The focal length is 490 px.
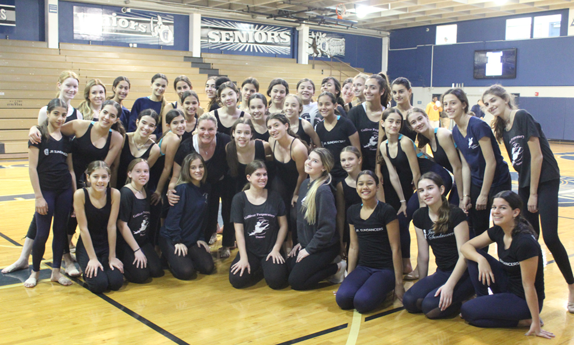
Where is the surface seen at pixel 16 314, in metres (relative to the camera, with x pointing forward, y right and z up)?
(3.11, -1.72, -0.90)

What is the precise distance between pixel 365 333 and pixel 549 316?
1260 mm

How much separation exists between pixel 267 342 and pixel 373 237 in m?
1.14

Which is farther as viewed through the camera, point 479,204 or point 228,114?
point 228,114

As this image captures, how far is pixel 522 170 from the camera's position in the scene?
3307 mm

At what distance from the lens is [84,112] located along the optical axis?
14.1 feet

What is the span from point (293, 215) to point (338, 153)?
0.66 meters

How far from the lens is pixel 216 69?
53.8ft

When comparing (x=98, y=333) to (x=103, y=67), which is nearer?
(x=98, y=333)

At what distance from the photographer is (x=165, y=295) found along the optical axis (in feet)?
11.6

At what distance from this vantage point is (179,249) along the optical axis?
153 inches

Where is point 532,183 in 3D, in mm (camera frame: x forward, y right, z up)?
(3229, 1623, -70)

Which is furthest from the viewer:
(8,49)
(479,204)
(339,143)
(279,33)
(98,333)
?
(279,33)

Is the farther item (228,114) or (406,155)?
(228,114)

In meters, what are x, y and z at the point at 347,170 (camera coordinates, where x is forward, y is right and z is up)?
(3.79, 0.47, 0.02)

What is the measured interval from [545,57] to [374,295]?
689 inches

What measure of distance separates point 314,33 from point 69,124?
1772 centimetres

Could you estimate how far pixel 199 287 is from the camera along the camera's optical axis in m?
3.71

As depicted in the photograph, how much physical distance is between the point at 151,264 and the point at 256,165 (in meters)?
1.14

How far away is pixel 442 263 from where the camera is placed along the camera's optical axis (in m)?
3.36

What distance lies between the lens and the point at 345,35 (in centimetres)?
2150

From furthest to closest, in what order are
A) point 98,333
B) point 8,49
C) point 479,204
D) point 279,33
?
point 279,33, point 8,49, point 479,204, point 98,333

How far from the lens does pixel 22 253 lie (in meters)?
3.98
